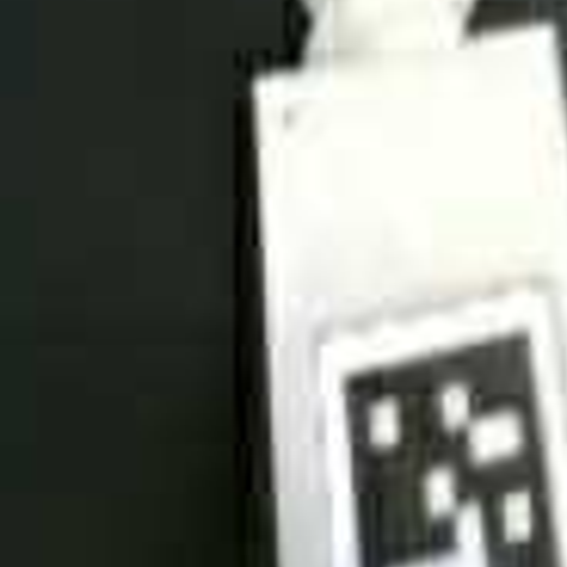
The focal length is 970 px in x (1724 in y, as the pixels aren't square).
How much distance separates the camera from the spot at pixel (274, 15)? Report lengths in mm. That's 156 mm.
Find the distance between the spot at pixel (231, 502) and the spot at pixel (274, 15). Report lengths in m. 0.046 m
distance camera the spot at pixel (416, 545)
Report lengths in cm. Around 9.3 cm.
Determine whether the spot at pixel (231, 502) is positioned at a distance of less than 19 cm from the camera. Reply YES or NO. YES.
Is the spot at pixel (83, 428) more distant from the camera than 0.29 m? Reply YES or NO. NO.
